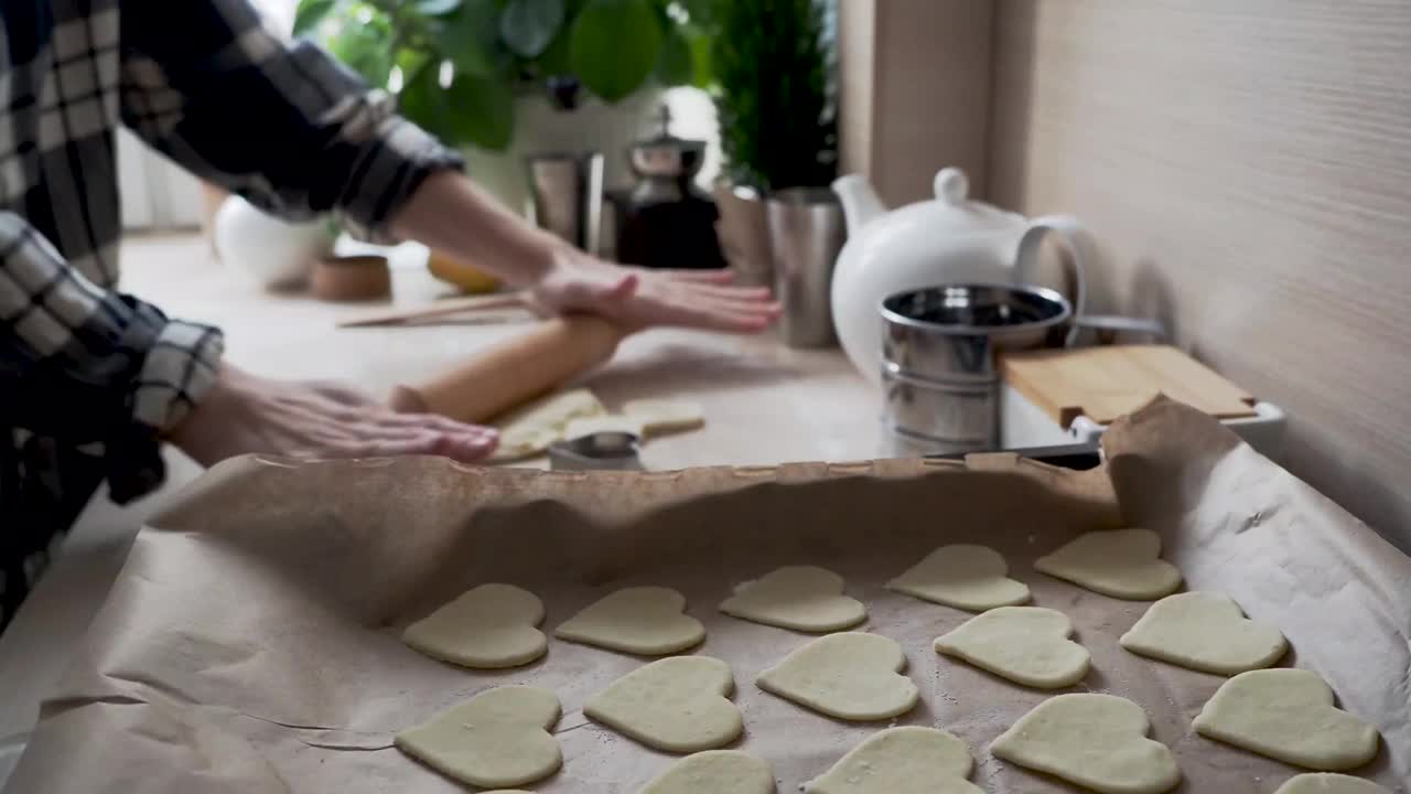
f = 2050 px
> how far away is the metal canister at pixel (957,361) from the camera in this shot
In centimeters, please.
It's 144.6 cm away.
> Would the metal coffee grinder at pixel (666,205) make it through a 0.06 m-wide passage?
no
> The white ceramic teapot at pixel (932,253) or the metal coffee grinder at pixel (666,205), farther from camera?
It's the metal coffee grinder.
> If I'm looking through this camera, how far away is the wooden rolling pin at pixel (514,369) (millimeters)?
Its depth is about 1660 mm.
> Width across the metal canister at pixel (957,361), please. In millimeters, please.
Somewhere near 107 mm.
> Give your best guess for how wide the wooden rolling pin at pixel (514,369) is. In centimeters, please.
That'd be about 5.1 cm.
